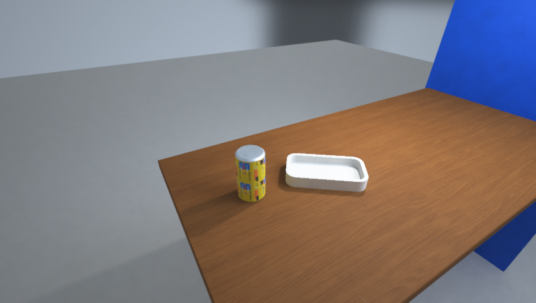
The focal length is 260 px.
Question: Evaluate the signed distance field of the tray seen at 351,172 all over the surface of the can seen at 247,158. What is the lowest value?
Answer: approximately 2.5 inches

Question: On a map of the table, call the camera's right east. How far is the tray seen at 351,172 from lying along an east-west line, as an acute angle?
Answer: approximately 6 deg

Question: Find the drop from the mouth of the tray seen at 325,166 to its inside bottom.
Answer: approximately 0.9 inches

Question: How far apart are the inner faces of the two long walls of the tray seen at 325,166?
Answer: approximately 3.5 inches

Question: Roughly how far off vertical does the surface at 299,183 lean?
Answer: approximately 0 deg

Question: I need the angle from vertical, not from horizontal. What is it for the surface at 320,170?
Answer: approximately 90 deg

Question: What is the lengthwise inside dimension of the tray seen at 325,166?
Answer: approximately 7.3 inches

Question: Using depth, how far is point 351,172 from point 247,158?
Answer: approximately 12.1 inches

